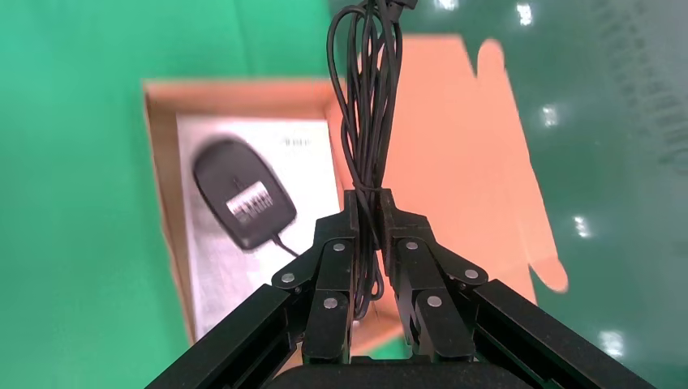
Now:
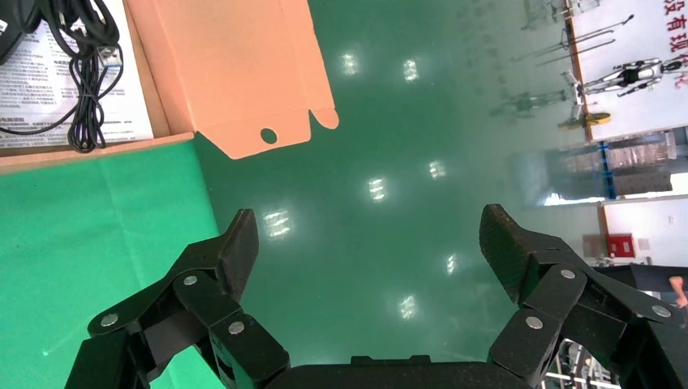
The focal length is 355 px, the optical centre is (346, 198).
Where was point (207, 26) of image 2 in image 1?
[421, 184]
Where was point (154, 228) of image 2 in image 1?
out of view
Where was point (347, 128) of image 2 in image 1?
hidden
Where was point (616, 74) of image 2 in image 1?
out of view
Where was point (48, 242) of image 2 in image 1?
out of view
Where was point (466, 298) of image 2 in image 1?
out of view
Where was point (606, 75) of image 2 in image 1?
out of view
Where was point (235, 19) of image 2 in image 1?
[449, 168]
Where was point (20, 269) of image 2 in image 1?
out of view
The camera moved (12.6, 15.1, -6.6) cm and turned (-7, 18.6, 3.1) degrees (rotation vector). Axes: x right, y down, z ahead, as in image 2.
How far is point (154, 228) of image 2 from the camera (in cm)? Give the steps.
Same point in image 1: out of view, so can't triangulate
Depth ≈ 40.7 cm
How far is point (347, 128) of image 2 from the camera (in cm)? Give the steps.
Same point in image 1: hidden, so can't triangulate
Depth ≈ 68.7 cm
